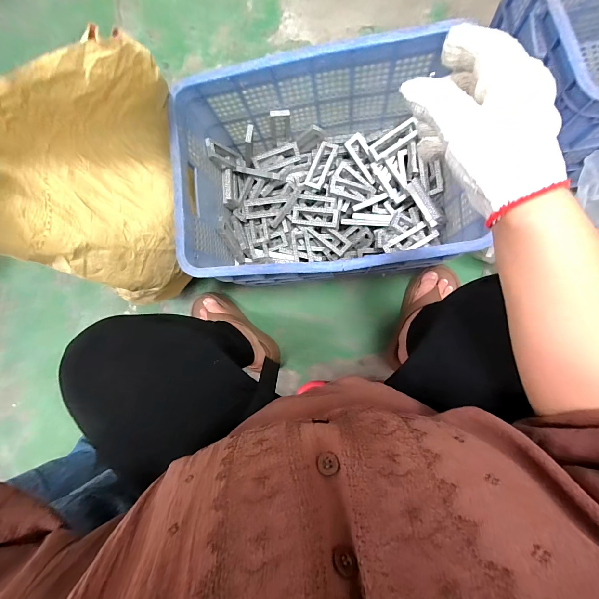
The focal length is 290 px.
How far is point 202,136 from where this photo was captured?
0.61 m

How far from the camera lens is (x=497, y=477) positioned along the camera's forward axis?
0.16 m

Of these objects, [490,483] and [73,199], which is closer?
[490,483]

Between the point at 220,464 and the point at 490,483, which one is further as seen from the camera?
the point at 220,464

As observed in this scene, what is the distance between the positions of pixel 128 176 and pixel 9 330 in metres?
0.80

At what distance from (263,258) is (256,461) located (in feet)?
1.76

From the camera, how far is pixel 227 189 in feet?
2.21

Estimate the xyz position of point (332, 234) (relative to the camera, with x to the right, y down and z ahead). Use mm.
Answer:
(77, -155, 683)

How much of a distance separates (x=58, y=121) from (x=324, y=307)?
57.8 centimetres

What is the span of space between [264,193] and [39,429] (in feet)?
3.33

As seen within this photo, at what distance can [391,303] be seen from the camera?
2.283 ft

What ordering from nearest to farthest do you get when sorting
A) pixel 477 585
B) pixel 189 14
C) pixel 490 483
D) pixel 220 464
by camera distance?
pixel 477 585 → pixel 490 483 → pixel 220 464 → pixel 189 14

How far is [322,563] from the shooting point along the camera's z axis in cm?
14.4

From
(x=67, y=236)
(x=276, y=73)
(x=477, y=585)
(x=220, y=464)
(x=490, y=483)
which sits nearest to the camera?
(x=477, y=585)

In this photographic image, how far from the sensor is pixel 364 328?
0.71 m

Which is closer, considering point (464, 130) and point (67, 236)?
point (464, 130)

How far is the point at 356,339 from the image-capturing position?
714 millimetres

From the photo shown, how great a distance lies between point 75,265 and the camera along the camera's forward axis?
39.0 centimetres

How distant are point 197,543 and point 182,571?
12 millimetres

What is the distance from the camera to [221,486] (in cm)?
17.5

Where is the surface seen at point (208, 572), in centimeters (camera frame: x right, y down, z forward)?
(-4.3, 13.1, 13.8)

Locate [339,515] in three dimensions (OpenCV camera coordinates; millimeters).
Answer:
(22, 121, 161)

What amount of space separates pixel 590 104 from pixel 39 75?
663 mm
